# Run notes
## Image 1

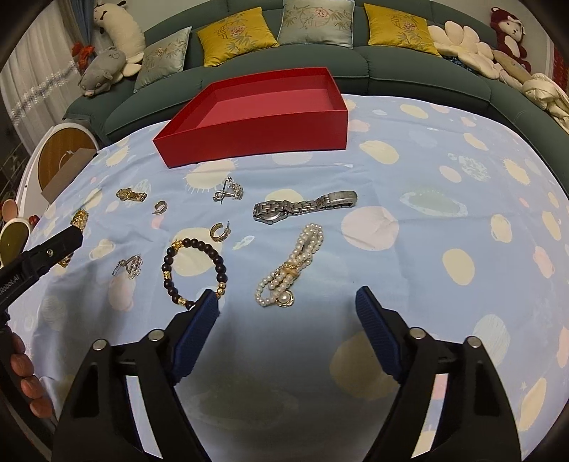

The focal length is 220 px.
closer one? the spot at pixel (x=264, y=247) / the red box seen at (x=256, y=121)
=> The spot at pixel (x=264, y=247)
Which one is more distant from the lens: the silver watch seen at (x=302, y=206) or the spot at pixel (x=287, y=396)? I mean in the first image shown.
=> The silver watch seen at (x=302, y=206)
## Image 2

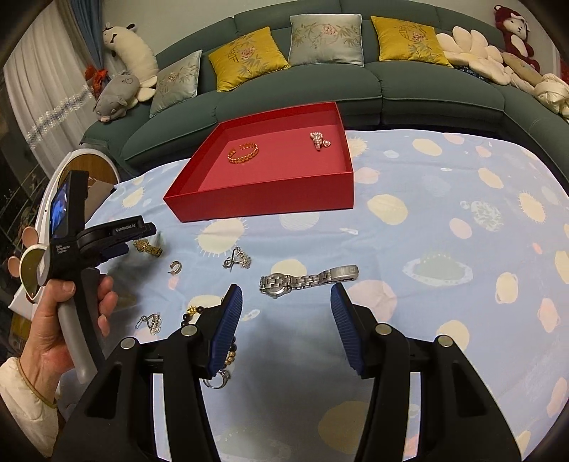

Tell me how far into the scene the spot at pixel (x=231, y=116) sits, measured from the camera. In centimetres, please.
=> Approx. 81.0 cm
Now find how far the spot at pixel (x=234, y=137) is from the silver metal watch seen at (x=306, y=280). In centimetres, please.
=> Approx. 35.6 cm
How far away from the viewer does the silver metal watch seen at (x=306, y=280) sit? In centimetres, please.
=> Approx. 19.2 cm
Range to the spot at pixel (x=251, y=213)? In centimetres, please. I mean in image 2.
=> Approx. 25.8 cm
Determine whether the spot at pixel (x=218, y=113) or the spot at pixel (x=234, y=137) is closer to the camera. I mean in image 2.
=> The spot at pixel (x=234, y=137)
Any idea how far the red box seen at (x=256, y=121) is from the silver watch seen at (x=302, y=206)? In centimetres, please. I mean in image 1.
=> Approx. 10.6 cm
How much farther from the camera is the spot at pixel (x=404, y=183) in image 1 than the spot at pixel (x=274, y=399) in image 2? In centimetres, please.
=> 5.7 cm
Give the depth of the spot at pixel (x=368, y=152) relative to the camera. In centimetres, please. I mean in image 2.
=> Approx. 29.3 cm
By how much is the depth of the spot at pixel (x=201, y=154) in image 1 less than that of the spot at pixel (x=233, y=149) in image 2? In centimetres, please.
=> 14.3 cm
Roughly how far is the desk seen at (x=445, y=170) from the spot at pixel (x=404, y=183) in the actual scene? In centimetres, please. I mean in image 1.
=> Approx. 6.8 cm
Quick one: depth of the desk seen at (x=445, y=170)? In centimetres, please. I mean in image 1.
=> Approx. 19.2 cm
